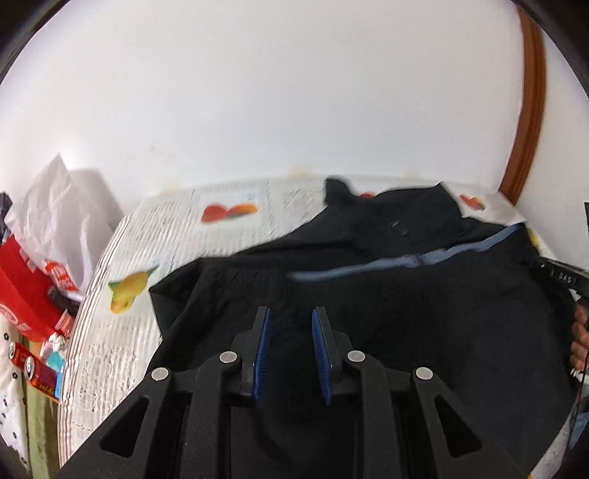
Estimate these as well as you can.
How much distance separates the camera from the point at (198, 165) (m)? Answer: The depth is 0.360 metres.
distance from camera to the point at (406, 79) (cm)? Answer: I'd estimate 28.0 centimetres.
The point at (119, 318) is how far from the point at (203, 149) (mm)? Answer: Roughly 299 millimetres.
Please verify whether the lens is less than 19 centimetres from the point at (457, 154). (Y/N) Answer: N
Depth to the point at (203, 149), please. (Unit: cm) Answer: The depth is 34.2 centimetres.
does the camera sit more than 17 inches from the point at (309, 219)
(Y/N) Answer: N
